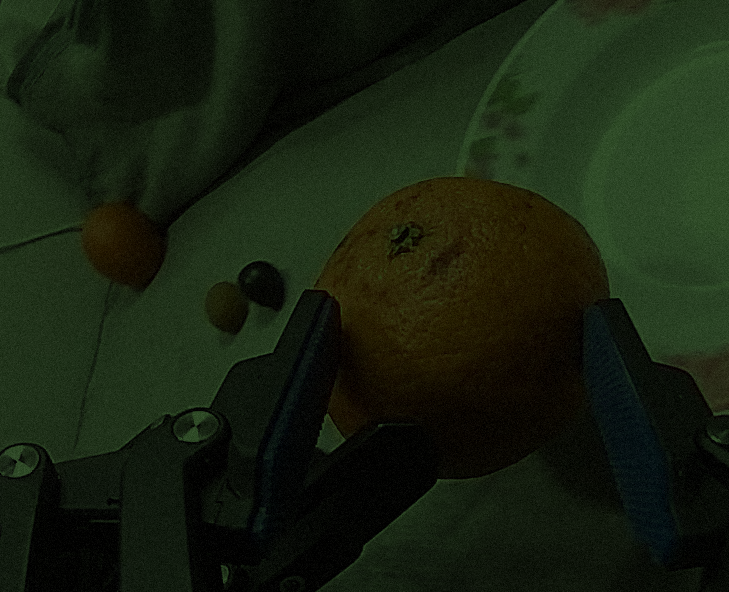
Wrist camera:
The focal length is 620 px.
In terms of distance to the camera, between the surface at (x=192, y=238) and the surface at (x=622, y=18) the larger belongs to the surface at (x=192, y=238).
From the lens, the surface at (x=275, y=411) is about 0.09 m away.
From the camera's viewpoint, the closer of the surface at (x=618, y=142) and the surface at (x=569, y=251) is the surface at (x=569, y=251).
